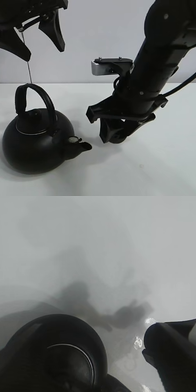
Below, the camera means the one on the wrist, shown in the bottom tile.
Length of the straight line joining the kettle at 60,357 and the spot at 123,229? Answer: 25.9 centimeters
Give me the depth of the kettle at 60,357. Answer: 24.2 centimeters
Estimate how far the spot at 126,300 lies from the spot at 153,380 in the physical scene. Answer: 15.7 centimeters
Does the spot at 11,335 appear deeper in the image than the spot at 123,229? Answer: no
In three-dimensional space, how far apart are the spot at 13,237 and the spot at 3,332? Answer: 15.2 centimeters
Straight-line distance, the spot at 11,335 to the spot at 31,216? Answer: 19.6 centimeters
